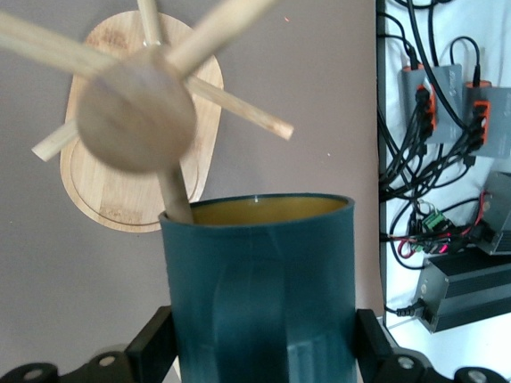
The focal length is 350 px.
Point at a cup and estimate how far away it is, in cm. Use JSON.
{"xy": [260, 269], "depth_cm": 10.2}
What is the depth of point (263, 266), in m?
0.10
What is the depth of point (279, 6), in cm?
33.4
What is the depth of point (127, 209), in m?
0.36
